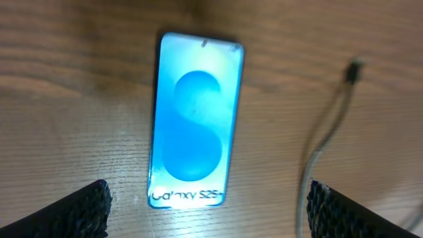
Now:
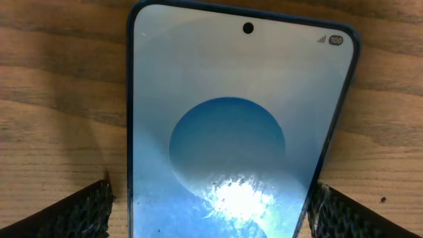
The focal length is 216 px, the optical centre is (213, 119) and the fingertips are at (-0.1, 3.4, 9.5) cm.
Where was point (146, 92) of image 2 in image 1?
[165, 69]
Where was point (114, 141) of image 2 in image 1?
[147, 94]
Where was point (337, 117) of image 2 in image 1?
[240, 80]
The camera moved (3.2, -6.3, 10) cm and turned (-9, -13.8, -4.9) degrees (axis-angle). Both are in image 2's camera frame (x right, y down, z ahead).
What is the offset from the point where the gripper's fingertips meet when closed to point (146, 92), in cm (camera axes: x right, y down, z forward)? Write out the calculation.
In image 1: (165, 69)
Lens distortion: small
Corrected for the turn = (165, 69) rotated by (9, 13.8, 4.9) degrees = (223, 31)
Parallax in x = 223 - 146 = 77 px
Pixels from centre = 223 - 213 = 10 px
Depth = (focal length * move right - pixels from centre * move ahead) / parallax = (216 * 3.2 - 10 * 10) / 77 = (691.2 - 100) / 77 = 591.2 / 77 = 7.7 cm
Right of the camera = (x - centre x) * depth / focal length = (146 - 213) * 7.7 / 216 = -2.4 cm
Down from the camera = (y - centre y) * depth / focal length = (92 - 119) * 7.7 / 216 = -1.0 cm
Offset = (right, down, depth) - fingertips = (-2.4, -1.0, 7.7) - (-0.1, 3.4, 9.5) = (-2.3, -4.4, -1.8) cm
Would the fingertips close on that exact spot? no
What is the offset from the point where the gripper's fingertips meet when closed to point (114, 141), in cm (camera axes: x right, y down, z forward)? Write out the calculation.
In image 1: (147, 94)
Lens distortion: small
Corrected for the turn = (147, 94) rotated by (9, 13.8, 4.9) degrees = (204, 57)
Parallax in x = 204 - 114 = 90 px
Pixels from centre = 204 - 213 = -9 px
Depth = (focal length * move right - pixels from centre * move ahead) / parallax = (216 * 3.2 - (-9) * 10) / 90 = (691.2 - (-90)) / 90 = 781.2 / 90 = 8.7 cm
Right of the camera = (x - centre x) * depth / focal length = (114 - 213) * 8.7 / 216 = -4.0 cm
Down from the camera = (y - centre y) * depth / focal length = (141 - 119) * 8.7 / 216 = 0.9 cm
Offset = (right, down, depth) - fingertips = (-4.0, 0.9, 8.7) - (-0.1, 3.4, 9.5) = (-3.9, -2.5, -0.8) cm
Would the fingertips close on that exact spot? no
